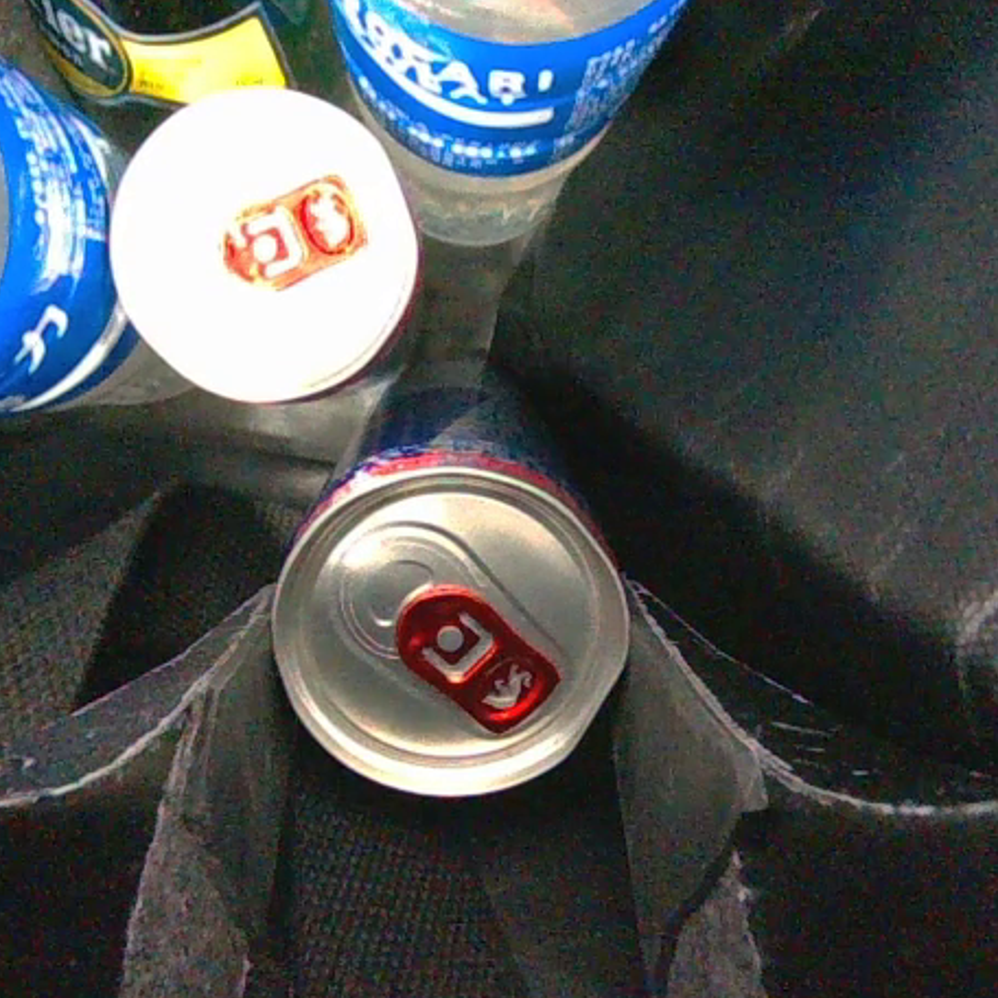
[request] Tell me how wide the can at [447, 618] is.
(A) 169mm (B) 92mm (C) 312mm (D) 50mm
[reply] D
